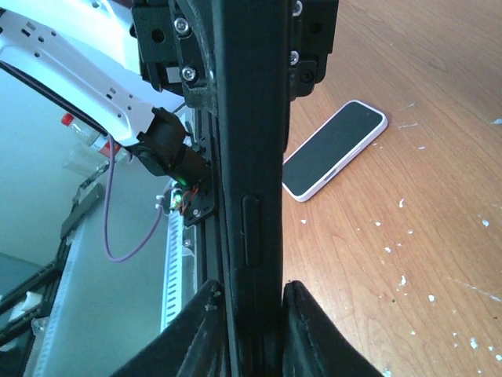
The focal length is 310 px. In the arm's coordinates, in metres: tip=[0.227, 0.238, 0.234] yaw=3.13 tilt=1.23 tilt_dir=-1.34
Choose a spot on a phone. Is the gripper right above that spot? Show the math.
Phone: pixel (356, 125)
Where the gripper would land: (421, 375)
Offset right in the image ≈ 0.012 m (measured in the arm's xy plane; from this camera angle, the point appears left of the landing spot)
Offset up in the image ≈ 0.272 m
Image right, in the arm's axes = (cos(yaw), sin(yaw)) = (cos(3.13), sin(3.13)) = (-1.000, 0.012)
Image up, in the arm's axes = (-sin(yaw), cos(yaw)) = (-0.012, -1.000)
Move = offset right * image right + offset up * image up = 0.012 * (-1.000, 0.012) + 0.272 * (-0.012, -1.000) = (-0.015, -0.272) m
Goal = tip + move = (0.227, 0.238) + (-0.015, -0.272) = (0.212, -0.034) m
Length of the move = sqrt((-0.015)^2 + (-0.272)^2) = 0.272 m
Lined up (within 0.02 m)? 0.272 >= 0.02, so no
